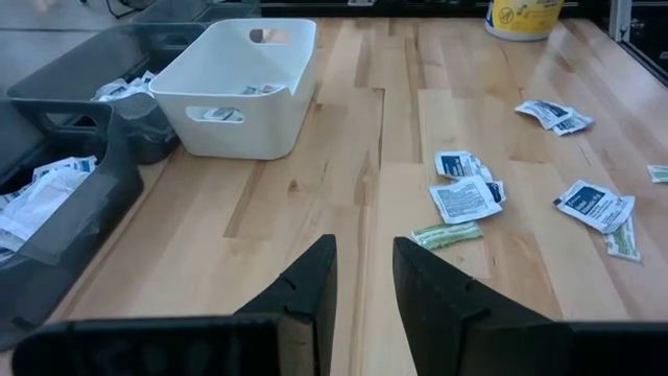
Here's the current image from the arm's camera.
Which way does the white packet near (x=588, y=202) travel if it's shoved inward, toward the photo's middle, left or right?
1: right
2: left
2
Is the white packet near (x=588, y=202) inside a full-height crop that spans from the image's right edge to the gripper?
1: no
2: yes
2
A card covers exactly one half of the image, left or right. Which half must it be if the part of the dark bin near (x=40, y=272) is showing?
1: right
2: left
1
